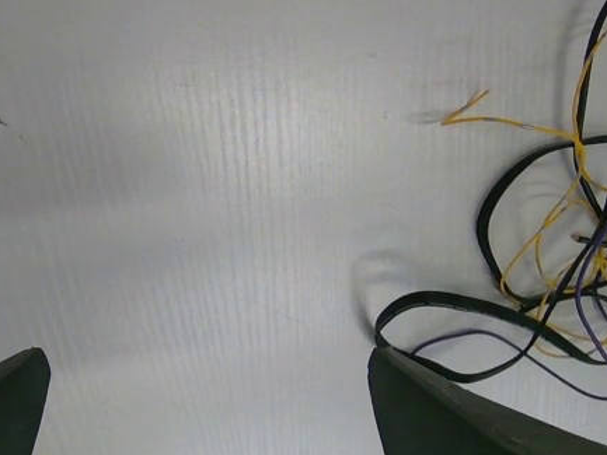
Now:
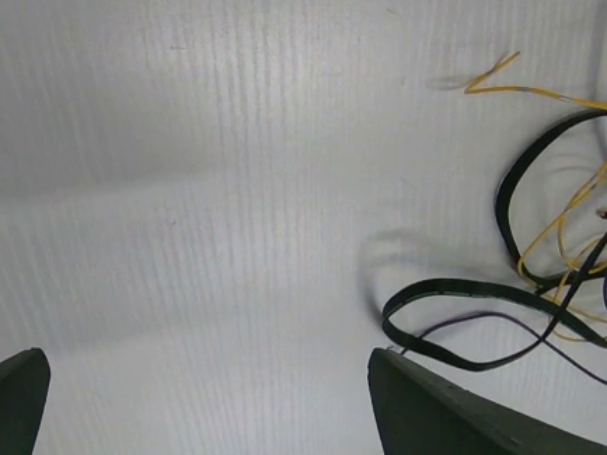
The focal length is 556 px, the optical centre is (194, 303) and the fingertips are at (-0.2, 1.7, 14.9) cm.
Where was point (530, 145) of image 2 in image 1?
[505, 173]
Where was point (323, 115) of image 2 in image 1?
[315, 144]
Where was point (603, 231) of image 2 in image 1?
[577, 253]
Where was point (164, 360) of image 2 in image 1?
[171, 371]
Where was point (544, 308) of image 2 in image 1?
[527, 325]
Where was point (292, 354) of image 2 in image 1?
[291, 366]
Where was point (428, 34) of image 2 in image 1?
[406, 75]
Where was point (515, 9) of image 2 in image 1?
[482, 54]
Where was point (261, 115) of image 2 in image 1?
[259, 144]
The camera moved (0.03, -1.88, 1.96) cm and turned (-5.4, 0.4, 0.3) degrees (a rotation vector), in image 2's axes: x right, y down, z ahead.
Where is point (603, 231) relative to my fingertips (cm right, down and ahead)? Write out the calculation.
Match in image 1: (577, 253)
Lens distortion: small
With the camera's turn undone = (577, 253) rotated by (5.4, -0.4, -0.3) degrees = (576, 198)
Parallax in y = 198 - 231 = -33 px
Pixels from centre = 198 - 303 = -105 px
Depth = (focal length * move down - pixels from centre * move ahead) / parallax = (556 * (-1.88) - (-105) * 1.96) / (-33) = (-1045.28 - (-205.8)) / (-33) = -839.48 / (-33) = 25.4 cm
Right of the camera: about 19.4 cm
Down from the camera: about -3.4 cm
From the fingertips = (right, down, depth) - fingertips = (19.4, -3.4, 25.4) - (-0.2, 1.7, 14.9) = (19.6, -5.1, 10.5) cm
Would closing now pinch that exact spot? no
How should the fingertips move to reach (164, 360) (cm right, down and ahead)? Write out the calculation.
Match in image 1: (171, 371)
Lens distortion: small
With the camera's turn undone = (171, 371) rotated by (5.4, -0.4, -0.3) degrees = (168, 318)
Parallax in y = 318 - 360 = -42 px
Pixels from centre = 318 - 303 = 15 px
Depth = (focal length * move down - pixels from centre * move ahead) / parallax = (556 * (-1.88) - 15 * 1.96) / (-42) = (-1045.28 - 29.4) / (-42) = -1074.68 / (-42) = 25.6 cm
Right of the camera = (x - centre x) * depth / focal length = (164 - 194) * 25.6 / 556 = -1.4 cm
Down from the camera = (y - centre y) * depth / focal length = (360 - 303) * 25.6 / 556 = 2.6 cm
From the fingertips = (right, down, depth) - fingertips = (-1.4, 2.6, 25.6) - (-0.2, 1.7, 14.9) = (-1.2, 0.9, 10.7) cm
Would closing now pinch that exact spot? no
